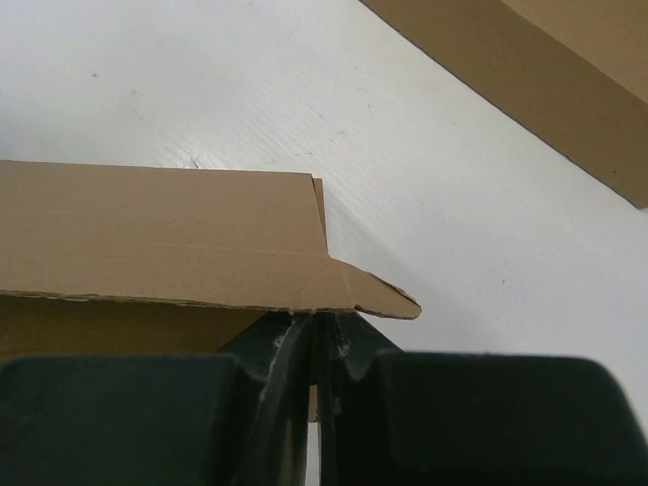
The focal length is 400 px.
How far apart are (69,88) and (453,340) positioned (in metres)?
0.290

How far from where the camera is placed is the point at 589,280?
0.258 meters

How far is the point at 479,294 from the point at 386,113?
13.3cm

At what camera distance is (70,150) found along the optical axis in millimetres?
245

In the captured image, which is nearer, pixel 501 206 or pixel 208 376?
pixel 208 376

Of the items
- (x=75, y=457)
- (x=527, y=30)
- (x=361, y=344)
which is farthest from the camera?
(x=527, y=30)

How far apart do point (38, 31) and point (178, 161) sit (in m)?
0.129

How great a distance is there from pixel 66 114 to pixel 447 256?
0.257 metres

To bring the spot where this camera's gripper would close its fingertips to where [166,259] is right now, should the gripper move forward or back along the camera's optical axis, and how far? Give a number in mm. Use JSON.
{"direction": "back", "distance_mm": 52}

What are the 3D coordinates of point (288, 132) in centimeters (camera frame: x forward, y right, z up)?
(25.9, -2.2, 7.0)

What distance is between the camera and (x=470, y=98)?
0.275 meters

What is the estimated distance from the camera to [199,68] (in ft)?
0.860

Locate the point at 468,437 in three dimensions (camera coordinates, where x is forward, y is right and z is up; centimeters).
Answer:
(3.0, 1.1, -1.5)

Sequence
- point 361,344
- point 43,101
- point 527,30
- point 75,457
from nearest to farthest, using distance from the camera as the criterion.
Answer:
point 75,457, point 361,344, point 527,30, point 43,101

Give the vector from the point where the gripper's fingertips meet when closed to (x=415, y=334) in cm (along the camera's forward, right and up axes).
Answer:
(9.2, 6.0, -3.9)

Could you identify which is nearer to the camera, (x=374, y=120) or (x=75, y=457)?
(x=75, y=457)

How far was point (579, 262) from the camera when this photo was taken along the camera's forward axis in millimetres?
259

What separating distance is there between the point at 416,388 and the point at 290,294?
6.3 centimetres

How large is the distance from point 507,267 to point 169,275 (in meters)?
0.225

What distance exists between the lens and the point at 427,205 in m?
0.258

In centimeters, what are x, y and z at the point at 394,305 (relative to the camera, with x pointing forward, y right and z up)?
(10.4, 1.9, -1.7)

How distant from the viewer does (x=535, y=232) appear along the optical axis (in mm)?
261

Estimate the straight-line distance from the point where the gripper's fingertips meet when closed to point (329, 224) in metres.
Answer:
0.104

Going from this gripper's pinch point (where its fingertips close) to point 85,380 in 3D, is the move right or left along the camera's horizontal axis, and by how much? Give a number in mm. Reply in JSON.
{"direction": "left", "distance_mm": 17}

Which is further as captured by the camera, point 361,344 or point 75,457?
point 361,344

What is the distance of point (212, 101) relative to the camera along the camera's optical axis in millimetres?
258

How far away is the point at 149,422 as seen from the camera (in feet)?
0.099
